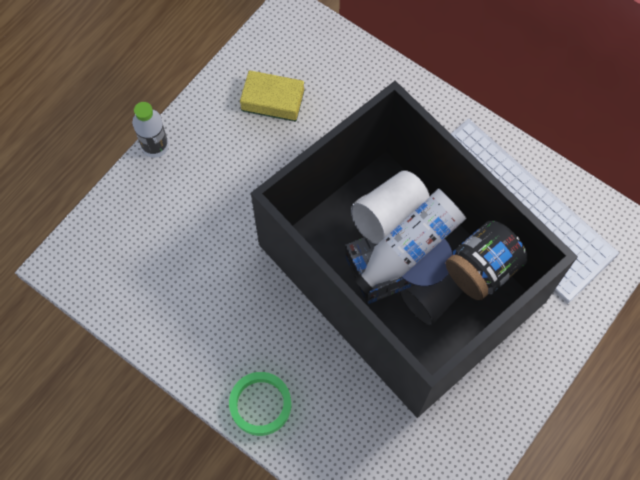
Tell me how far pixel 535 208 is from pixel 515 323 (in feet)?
0.831

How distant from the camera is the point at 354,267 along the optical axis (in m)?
1.563

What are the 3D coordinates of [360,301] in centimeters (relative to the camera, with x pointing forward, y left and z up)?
(142.8, -5.9, -9.0)

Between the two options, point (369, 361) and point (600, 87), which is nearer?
point (369, 361)

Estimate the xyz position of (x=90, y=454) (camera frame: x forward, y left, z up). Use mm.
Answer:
(2242, 525, -490)

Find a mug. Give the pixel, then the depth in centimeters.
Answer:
(388,206), 150.8 centimeters

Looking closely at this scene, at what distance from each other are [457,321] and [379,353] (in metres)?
0.202

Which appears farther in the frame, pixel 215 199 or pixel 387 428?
pixel 215 199

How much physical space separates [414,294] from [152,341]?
17.41 inches

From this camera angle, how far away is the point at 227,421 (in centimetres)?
158.4

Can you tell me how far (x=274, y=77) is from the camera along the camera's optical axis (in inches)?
69.92

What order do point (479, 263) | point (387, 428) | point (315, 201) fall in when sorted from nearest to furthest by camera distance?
1. point (479, 263)
2. point (387, 428)
3. point (315, 201)

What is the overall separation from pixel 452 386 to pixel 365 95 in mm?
561

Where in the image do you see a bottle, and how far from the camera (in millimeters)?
(150,130), 1670 millimeters

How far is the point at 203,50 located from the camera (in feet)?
8.654

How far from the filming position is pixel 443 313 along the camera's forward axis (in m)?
1.648

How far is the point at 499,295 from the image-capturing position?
1660 mm

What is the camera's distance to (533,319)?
1.648 m

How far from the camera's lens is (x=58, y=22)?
8.760 ft
